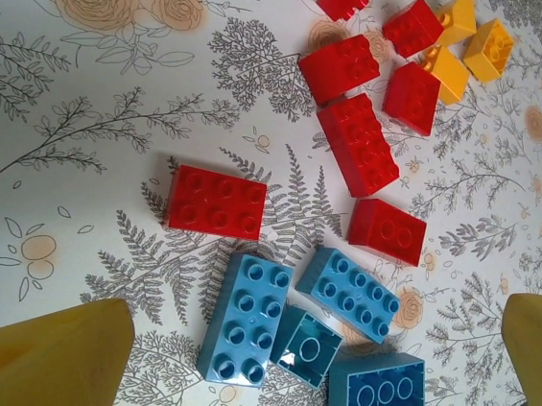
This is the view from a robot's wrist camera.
If the light blue lego at (x=305, y=346) and the red lego at (x=214, y=203) traded places in a tray, with the light blue lego at (x=305, y=346) moving to where the red lego at (x=214, y=203) is, which way in the image would the light blue lego at (x=305, y=346) move, left or right?
left
With image rows numbered from the top starting at zero, is the row number of the red lego at (x=214, y=203) larger than that of the light blue lego at (x=305, y=346)?
no
If a scanner read this picture from top to bottom, which of the red lego at (x=214, y=203) or the blue brick at (x=237, y=344) would get scanned first?
the red lego
